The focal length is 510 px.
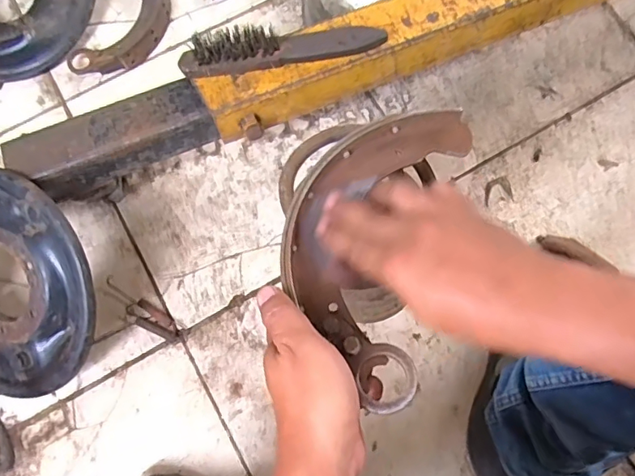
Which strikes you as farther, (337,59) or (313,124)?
(313,124)

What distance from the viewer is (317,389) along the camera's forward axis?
0.924 feet

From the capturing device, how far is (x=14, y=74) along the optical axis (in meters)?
0.767

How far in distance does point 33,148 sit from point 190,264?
23.5cm

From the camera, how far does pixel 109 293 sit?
0.687 metres

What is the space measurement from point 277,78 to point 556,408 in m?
0.445

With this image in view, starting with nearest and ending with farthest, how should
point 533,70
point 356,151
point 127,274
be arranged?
1. point 356,151
2. point 127,274
3. point 533,70

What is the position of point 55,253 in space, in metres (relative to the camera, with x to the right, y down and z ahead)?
(-0.289, 0.017, 0.567)

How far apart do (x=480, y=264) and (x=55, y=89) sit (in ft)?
2.379

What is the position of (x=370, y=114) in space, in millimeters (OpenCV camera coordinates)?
(78, -181, 754)

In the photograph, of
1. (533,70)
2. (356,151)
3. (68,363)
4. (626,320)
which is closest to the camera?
(626,320)

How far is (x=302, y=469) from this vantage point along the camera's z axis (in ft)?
0.864

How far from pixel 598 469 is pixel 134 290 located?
22.74 inches

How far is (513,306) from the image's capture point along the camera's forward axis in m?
0.273

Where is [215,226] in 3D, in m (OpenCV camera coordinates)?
(-0.142, -0.016, 0.712)

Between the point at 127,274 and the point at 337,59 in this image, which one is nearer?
the point at 337,59

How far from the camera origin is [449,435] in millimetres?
637

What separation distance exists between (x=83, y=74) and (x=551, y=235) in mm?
714

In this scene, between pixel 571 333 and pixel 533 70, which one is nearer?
pixel 571 333

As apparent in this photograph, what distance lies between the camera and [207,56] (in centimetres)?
55.1

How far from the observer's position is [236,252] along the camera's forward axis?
0.703m

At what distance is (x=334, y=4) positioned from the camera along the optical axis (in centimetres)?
68.5

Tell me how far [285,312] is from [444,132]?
0.641ft
